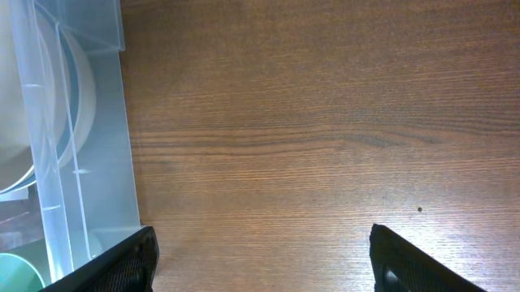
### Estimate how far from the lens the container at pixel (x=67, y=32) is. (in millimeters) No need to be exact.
227 millimeters

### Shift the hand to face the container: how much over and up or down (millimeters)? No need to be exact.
166 millimeters to the left; 67 millimeters up

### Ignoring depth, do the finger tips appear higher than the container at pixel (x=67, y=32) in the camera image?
no

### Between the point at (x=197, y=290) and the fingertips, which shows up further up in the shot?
the fingertips

